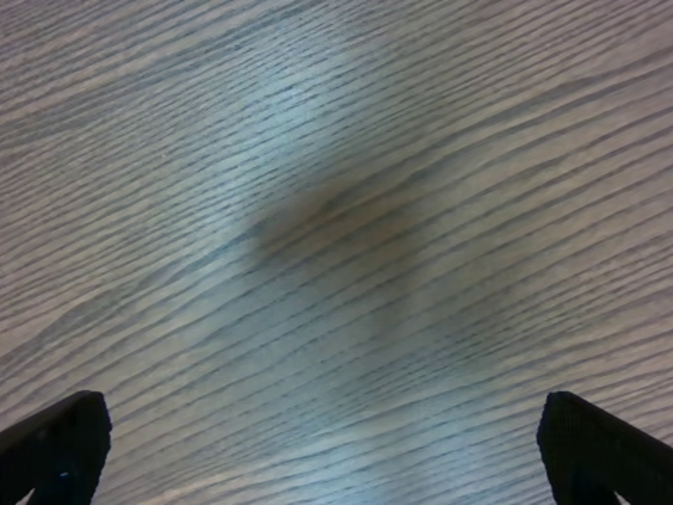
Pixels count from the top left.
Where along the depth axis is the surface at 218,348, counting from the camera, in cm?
24.0cm
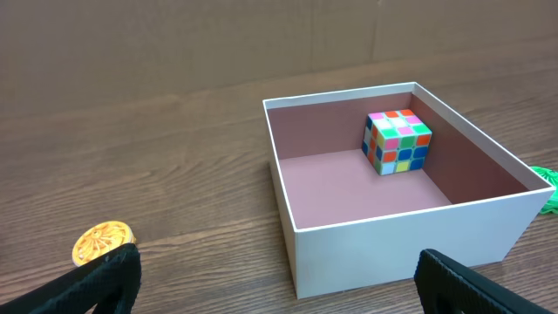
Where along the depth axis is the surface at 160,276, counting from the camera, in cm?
25.7cm
